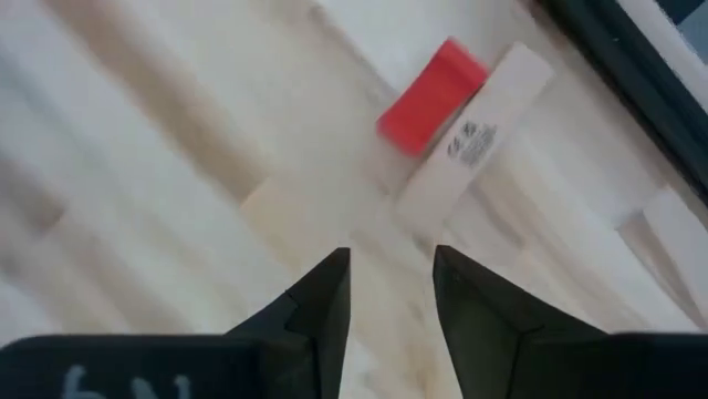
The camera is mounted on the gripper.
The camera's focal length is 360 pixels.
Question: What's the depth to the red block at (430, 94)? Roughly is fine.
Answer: The distance from the camera to the red block at (430, 94) is 210 millimeters.

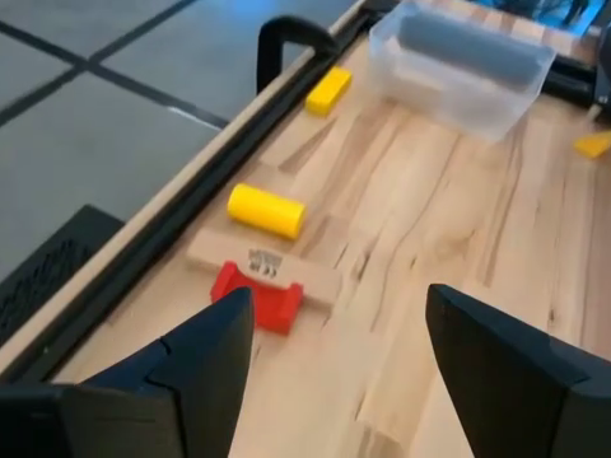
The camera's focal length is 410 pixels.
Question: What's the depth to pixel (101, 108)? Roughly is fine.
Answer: The distance from the camera to pixel (101, 108) is 1699 millimeters.

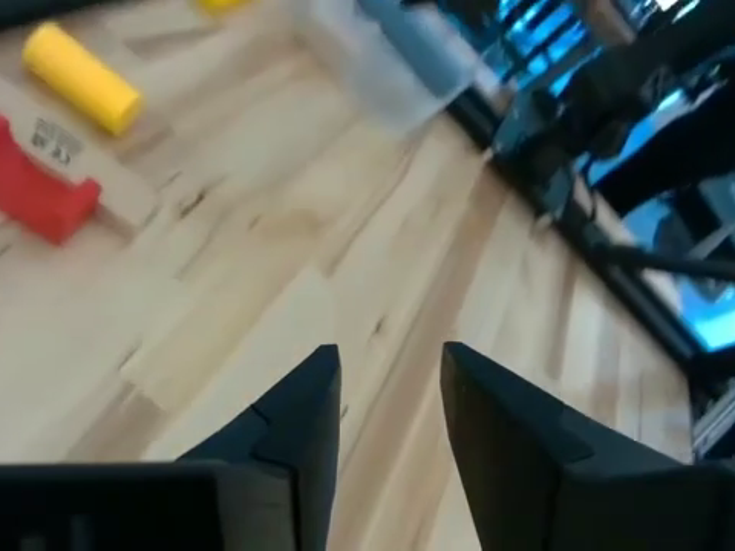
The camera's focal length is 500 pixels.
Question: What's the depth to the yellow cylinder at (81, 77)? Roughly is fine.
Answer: The distance from the camera to the yellow cylinder at (81, 77) is 276 millimeters.

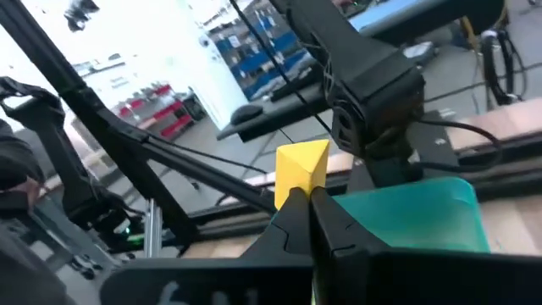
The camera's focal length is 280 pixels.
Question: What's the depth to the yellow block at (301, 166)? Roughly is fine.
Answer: The distance from the camera to the yellow block at (301, 166) is 108 millimeters.

